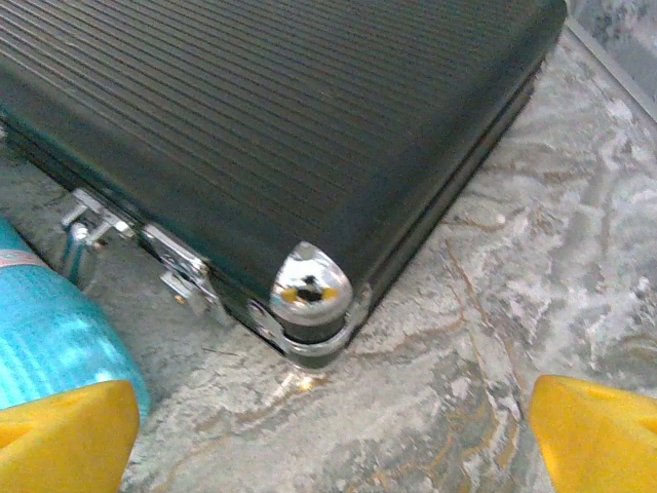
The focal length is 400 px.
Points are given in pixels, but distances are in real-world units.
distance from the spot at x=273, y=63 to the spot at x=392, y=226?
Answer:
3.1 in.
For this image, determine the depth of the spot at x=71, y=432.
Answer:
2.9 in.
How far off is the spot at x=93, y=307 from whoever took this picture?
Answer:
5.2 in.
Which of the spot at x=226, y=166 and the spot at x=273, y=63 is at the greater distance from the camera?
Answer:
The spot at x=273, y=63.
